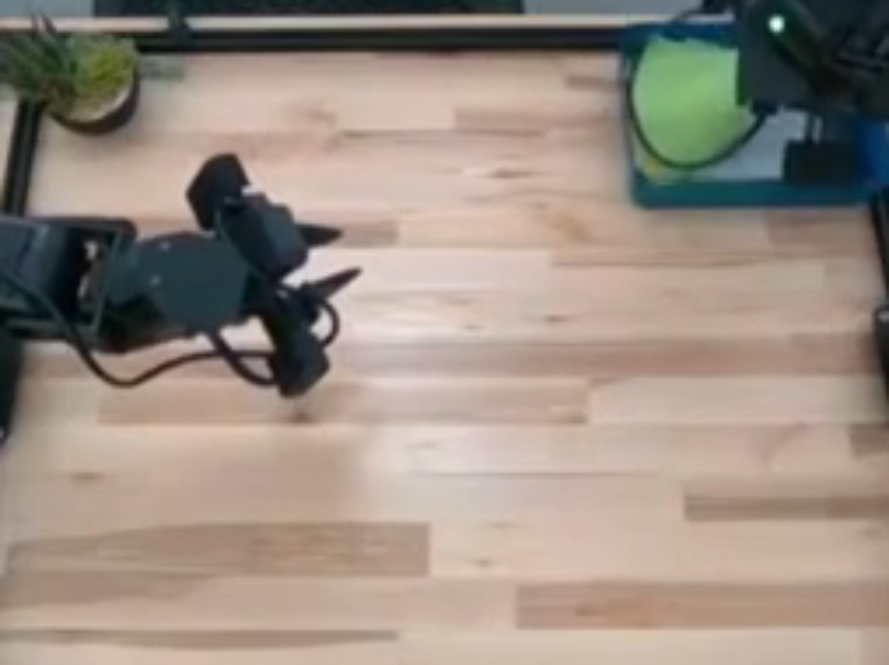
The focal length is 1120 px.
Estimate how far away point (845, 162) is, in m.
0.901
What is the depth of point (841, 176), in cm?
90.4
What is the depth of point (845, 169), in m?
0.902
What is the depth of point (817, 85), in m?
0.846
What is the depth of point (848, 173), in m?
0.903
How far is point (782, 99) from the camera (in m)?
0.870
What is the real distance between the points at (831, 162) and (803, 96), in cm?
7.1
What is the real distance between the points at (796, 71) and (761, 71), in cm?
2.6
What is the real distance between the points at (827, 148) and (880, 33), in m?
0.160
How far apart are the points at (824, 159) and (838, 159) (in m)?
0.011
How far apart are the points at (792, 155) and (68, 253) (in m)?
0.564
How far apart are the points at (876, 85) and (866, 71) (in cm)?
1.2
